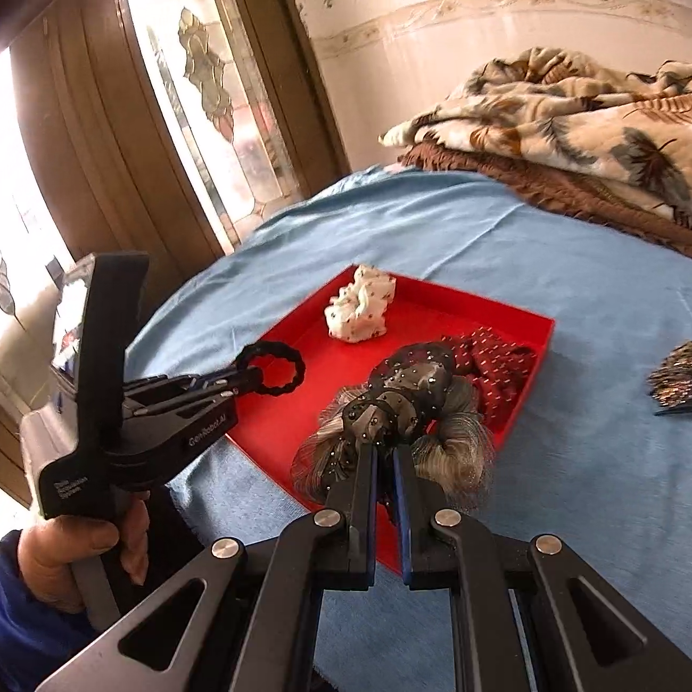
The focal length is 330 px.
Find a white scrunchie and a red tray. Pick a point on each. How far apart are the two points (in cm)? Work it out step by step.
White scrunchie: pixel (356, 311), depth ~ 31.2 cm
Red tray: pixel (425, 311), depth ~ 33.6 cm
Offset across the image ~ 7.0 cm
Depth offset = 33.6 - 31.2 = 2.4 cm
Straight-line distance = sqrt(offset across the image**2 + depth offset**2) = sqrt(7.0**2 + 2.4**2) = 7.4 cm
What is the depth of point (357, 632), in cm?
15.3
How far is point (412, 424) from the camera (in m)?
0.131
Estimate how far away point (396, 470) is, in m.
0.104
